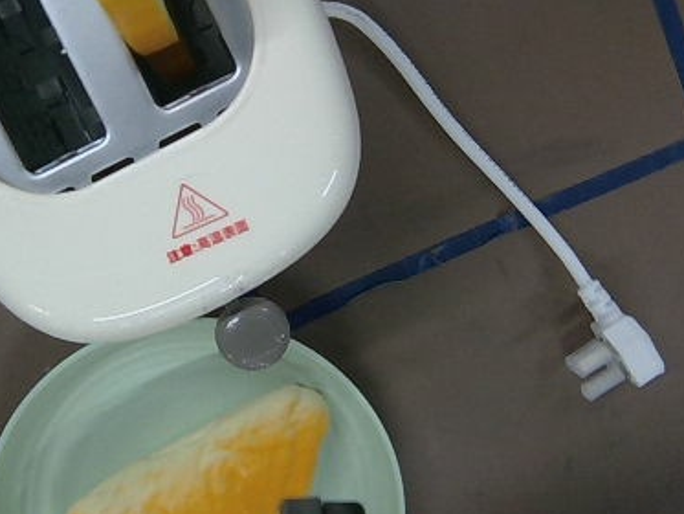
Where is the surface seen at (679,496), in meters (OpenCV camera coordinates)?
(0.172, 0.123, 0.458)

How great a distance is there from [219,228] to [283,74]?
1.86 inches

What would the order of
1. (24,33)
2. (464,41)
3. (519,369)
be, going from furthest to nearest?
(519,369)
(464,41)
(24,33)

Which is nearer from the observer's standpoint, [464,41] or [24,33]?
[24,33]

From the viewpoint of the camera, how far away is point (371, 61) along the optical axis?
399 mm

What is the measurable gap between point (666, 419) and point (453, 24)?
225mm

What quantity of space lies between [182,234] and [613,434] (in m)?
0.291

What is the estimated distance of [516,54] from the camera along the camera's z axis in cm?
41.0

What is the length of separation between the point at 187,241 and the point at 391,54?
0.188 metres

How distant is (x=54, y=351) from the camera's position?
0.398 m

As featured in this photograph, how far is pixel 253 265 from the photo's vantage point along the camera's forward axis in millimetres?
248

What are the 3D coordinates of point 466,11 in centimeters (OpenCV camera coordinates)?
(5.8, -11.4, 40.4)

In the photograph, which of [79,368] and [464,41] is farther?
[464,41]

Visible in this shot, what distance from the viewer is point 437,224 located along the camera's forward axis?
1.366 feet

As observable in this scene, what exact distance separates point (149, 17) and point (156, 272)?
0.234 feet

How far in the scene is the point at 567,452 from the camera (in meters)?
0.445

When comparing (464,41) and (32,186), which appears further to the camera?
(464,41)

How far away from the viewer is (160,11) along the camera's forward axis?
0.216m

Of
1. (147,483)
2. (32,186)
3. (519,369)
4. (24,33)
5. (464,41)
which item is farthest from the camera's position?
(519,369)

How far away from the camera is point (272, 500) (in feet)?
1.243

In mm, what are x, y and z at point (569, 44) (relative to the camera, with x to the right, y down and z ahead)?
(107, -100, 413)

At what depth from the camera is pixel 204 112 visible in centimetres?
24.1

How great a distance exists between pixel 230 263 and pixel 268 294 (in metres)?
0.164
